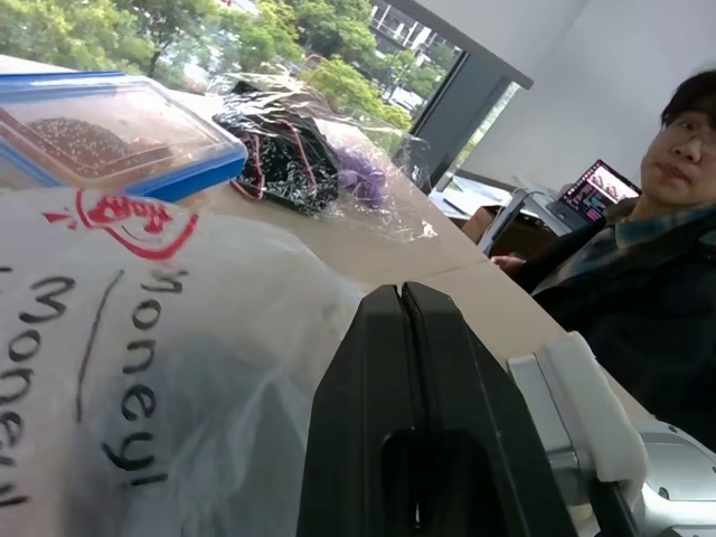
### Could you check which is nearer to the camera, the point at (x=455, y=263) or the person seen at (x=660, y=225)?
The point at (x=455, y=263), by the look of it.

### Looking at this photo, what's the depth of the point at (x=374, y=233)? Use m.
The point at (x=374, y=233) sits about 0.508 m away.

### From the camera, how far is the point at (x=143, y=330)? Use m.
About 0.095 m from the camera.

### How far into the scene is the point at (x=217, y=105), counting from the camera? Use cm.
The camera is 51.1 cm from the point at (x=217, y=105).

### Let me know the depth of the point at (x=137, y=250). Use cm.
I'd say 11.3 cm.

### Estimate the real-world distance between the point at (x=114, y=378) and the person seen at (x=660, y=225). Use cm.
~99.6 cm

